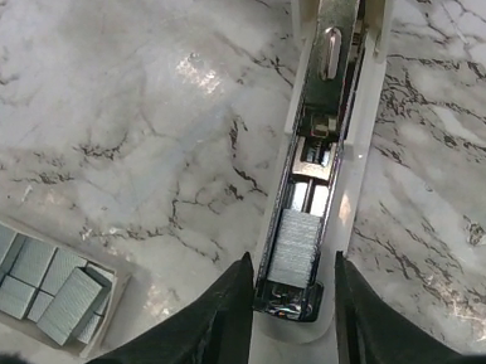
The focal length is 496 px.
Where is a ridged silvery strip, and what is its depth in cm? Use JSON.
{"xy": [301, 242], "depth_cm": 14.8}
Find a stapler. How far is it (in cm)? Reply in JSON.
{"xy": [335, 95], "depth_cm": 14.0}
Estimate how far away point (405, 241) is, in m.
0.168
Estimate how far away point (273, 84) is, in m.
0.179
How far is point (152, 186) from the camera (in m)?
0.179
